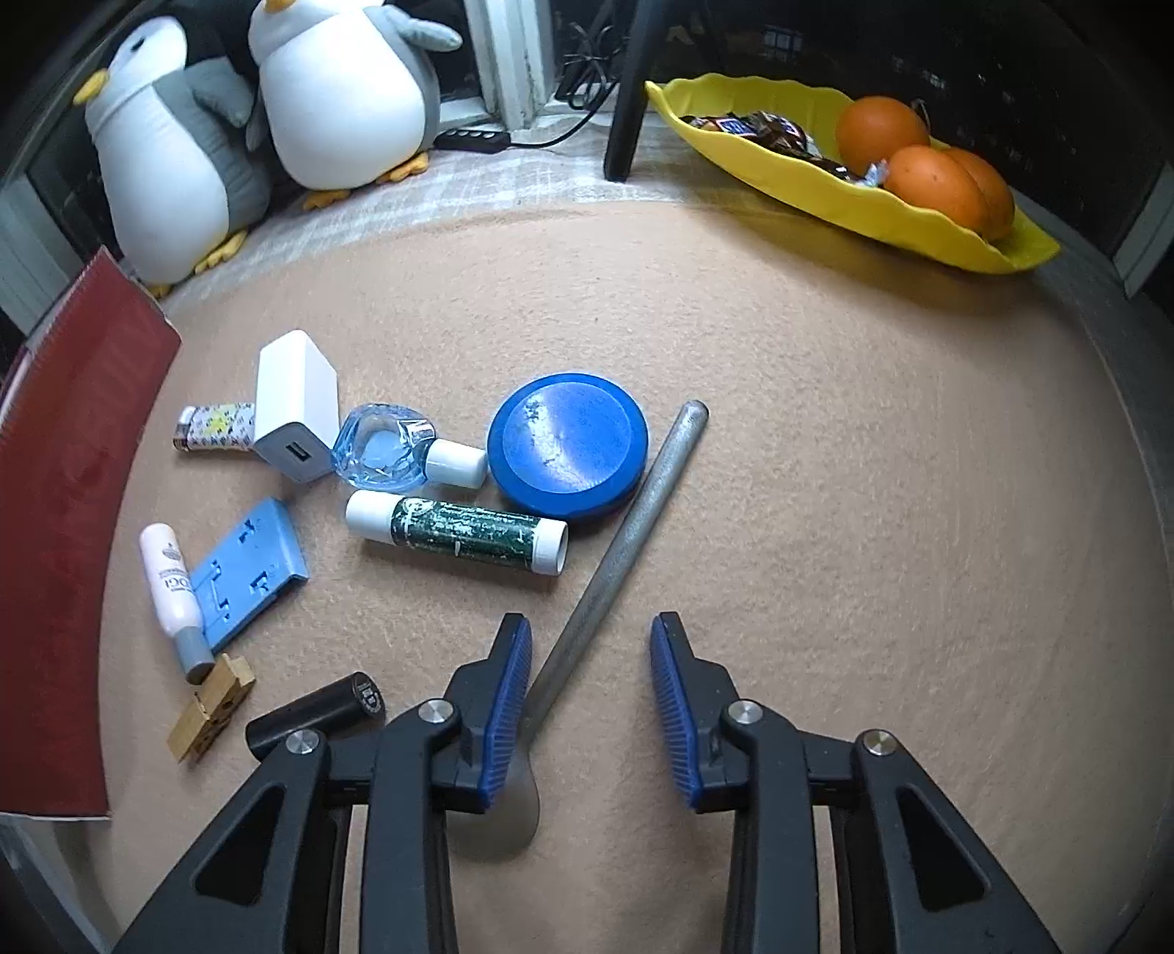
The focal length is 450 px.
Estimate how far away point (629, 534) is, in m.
0.135
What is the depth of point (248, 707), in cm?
12.0
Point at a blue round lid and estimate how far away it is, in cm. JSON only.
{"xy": [569, 439], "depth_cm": 13.6}
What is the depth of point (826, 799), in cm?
6.3
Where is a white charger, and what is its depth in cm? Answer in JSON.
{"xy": [295, 428], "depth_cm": 12.5}
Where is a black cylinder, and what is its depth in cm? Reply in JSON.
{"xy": [352, 700], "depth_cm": 10.8}
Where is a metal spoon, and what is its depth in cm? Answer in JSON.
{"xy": [495, 836], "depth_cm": 10.2}
